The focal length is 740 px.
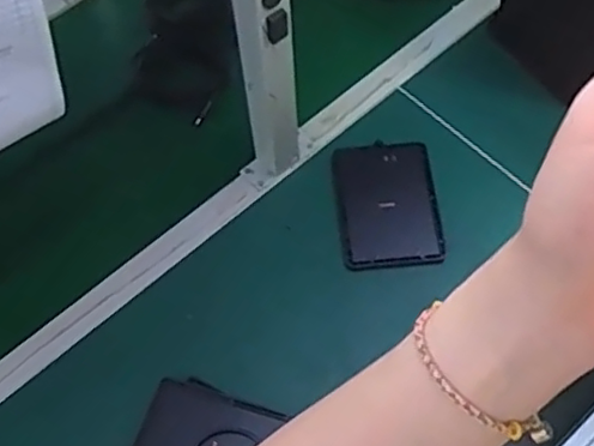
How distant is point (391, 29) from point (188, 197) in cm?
50.5

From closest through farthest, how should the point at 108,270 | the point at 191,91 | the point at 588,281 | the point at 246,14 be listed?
the point at 588,281
the point at 246,14
the point at 108,270
the point at 191,91

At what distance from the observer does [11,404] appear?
0.85 metres

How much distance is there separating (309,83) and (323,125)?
9.53 inches

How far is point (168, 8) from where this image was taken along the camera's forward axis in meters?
1.08

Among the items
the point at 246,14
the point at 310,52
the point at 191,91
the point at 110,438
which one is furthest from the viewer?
the point at 310,52

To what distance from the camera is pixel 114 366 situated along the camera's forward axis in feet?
2.83

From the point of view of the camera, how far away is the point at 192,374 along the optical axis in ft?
2.76

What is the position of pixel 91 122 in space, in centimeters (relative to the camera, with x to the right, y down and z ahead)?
(-29.0, -14.1, 105.1)

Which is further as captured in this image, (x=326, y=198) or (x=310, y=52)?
(x=310, y=52)

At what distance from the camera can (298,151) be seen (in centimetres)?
97.0

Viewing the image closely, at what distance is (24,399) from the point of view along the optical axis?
0.85 meters

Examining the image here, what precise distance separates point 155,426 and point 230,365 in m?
0.10

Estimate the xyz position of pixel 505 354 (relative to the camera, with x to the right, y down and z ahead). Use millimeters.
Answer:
(68, 43, 243)

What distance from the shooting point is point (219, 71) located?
3.376ft

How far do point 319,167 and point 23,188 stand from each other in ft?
1.36

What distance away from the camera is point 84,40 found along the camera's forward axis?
122.5 centimetres

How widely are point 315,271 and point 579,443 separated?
37.2cm

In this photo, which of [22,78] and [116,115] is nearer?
[22,78]

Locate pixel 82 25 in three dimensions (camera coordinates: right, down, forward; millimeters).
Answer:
(-351, -321, 1214)

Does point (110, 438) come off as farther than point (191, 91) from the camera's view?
No

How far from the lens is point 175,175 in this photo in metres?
0.97

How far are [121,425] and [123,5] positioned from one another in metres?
0.72
